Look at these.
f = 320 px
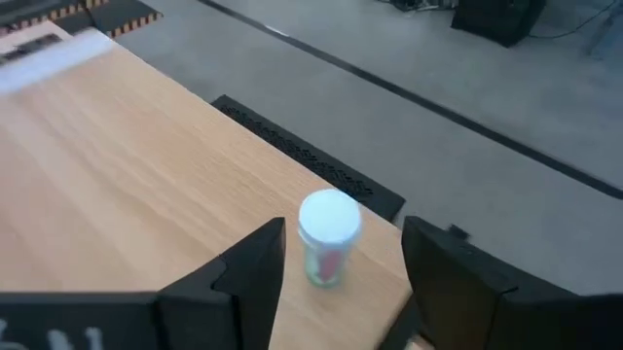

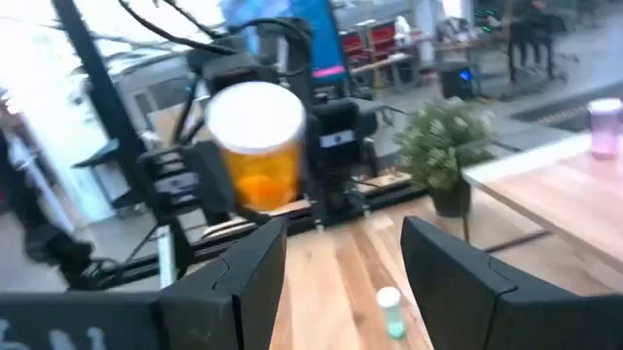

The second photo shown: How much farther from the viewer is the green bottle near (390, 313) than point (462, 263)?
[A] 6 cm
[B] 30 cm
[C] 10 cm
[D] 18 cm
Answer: B
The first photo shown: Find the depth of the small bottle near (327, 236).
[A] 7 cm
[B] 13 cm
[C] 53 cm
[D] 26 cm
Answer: B
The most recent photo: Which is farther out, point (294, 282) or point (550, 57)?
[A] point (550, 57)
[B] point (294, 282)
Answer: A
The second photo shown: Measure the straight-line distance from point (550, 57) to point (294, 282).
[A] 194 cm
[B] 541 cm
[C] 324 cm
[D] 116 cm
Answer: B
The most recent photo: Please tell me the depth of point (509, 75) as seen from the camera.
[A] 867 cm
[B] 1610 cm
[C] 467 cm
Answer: C
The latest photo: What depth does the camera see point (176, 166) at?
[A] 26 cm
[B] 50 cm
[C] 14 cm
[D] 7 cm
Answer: A
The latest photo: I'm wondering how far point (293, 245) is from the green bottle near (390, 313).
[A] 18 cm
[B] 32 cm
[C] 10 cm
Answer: B
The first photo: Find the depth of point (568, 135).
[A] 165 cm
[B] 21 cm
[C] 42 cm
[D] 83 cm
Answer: A
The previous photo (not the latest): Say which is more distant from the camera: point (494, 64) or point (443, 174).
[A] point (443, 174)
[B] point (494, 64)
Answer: B
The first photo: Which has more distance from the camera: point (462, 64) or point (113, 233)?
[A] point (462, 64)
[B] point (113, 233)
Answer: A
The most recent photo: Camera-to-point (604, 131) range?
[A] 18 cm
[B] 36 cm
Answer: B
